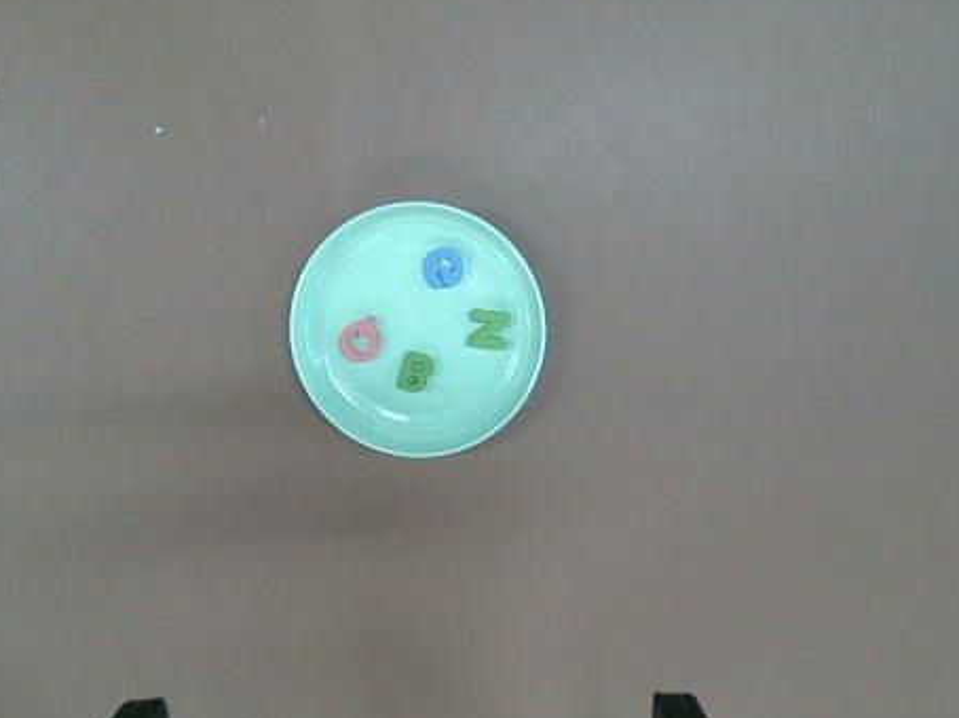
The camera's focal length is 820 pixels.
- Determine whether the mint green plate is narrower than 100 mm. Yes or no?
- no
